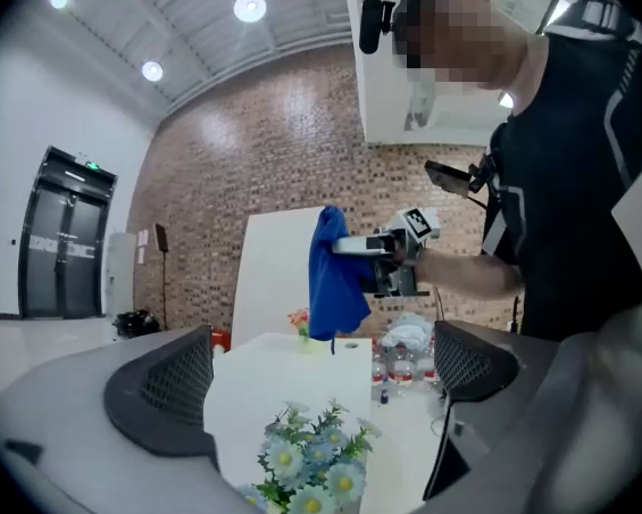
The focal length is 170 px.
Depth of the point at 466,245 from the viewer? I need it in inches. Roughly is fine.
55 inches.
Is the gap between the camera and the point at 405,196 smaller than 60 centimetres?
No.
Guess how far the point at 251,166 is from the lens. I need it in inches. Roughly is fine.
80 inches.
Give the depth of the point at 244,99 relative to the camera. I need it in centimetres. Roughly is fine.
227 centimetres.
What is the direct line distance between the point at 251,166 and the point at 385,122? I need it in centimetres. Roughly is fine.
172 centimetres.
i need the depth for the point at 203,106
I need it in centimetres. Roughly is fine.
257 centimetres.
